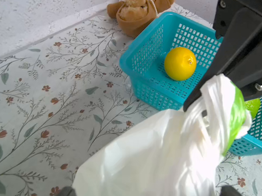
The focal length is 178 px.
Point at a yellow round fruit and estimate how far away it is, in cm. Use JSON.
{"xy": [179, 63], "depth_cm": 44.0}
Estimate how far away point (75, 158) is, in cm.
33.1
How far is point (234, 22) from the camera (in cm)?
12.7
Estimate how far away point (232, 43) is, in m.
0.124
